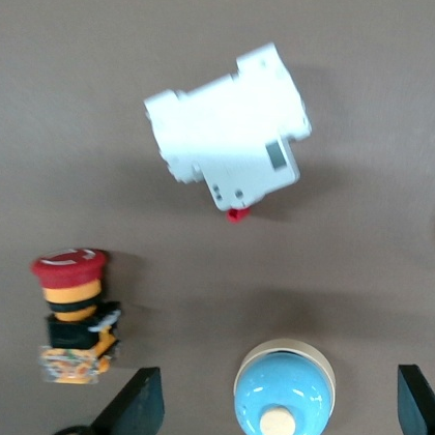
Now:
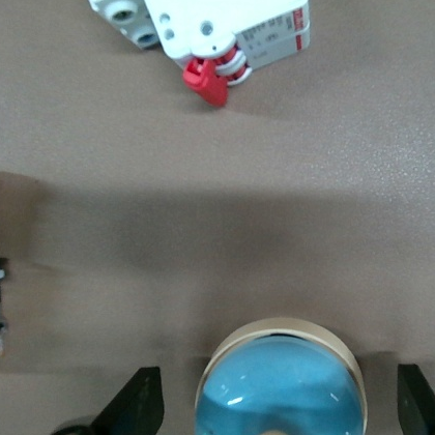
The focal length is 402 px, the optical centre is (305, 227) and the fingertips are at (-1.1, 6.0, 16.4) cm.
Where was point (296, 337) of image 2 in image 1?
[293, 353]
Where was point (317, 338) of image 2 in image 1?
[305, 353]
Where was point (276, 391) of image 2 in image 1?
[280, 384]
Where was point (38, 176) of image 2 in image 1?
[138, 254]
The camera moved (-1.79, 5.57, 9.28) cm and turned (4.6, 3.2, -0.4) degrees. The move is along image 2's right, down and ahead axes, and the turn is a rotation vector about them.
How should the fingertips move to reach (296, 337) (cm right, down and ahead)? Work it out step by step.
In image 1: (293, 353)
Lens distortion: small
Corrected for the turn = (293, 353) rotated by (-4.6, -3.2, 0.4) degrees = (269, 390)
Shift in y = 390 - 337 = 53 px
Pixels from centre = 390 - 227 = 163 px
Depth = (focal length × move down - pixels from centre × move ahead) / shift = (402 × 5.57 - 163 × 9.28) / 53 = (2239.14 - 1512.64) / 53 = 726.5 / 53 = 13.7 cm
Right of the camera = (x - centre x) × depth / focal length = (296 - 305) × 13.7 / 402 = -0.3 cm
Down from the camera = (y - centre y) × depth / focal length = (337 - 227) × 13.7 / 402 = 3.7 cm
Offset = (right, down, depth) - fingertips = (-0.3, 3.7, 13.7) - (-1.1, 6.0, 16.4) = (0.8, -2.3, -2.7) cm
Between the fingers? no
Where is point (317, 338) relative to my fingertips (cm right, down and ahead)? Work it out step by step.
In image 1: (305, 353)
Lens distortion: small
Corrected for the turn = (305, 353) rotated by (-4.6, -3.2, 0.4) degrees = (281, 390)
Shift in y = 390 - 338 = 52 px
Pixels from centre = 390 - 227 = 163 px
Depth = (focal length × move down - pixels from centre × move ahead) / shift = (402 × 5.57 - 163 × 9.28) / 52 = (2239.14 - 1512.64) / 52 = 726.5 / 52 = 14.0 cm
Right of the camera = (x - centre x) × depth / focal length = (317 - 305) × 14.0 / 402 = 0.4 cm
Down from the camera = (y - centre y) × depth / focal length = (338 - 227) × 14.0 / 402 = 3.9 cm
Offset = (right, down, depth) - fingertips = (0.4, 3.9, 14.0) - (-1.1, 6.0, 16.4) = (1.5, -2.1, -2.4) cm
Between the fingers? no
